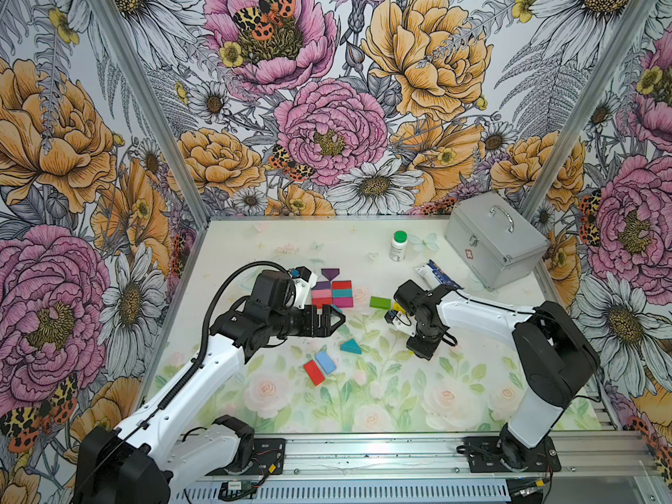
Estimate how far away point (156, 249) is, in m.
0.992
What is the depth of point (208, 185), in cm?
117.2
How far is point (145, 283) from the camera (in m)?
0.931
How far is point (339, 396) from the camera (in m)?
0.841
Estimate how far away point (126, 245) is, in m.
0.850
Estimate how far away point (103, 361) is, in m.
0.772
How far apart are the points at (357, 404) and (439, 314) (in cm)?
34.5
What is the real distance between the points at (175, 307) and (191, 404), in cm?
69.7
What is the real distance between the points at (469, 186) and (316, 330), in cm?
79.4
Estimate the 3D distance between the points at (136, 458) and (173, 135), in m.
0.904
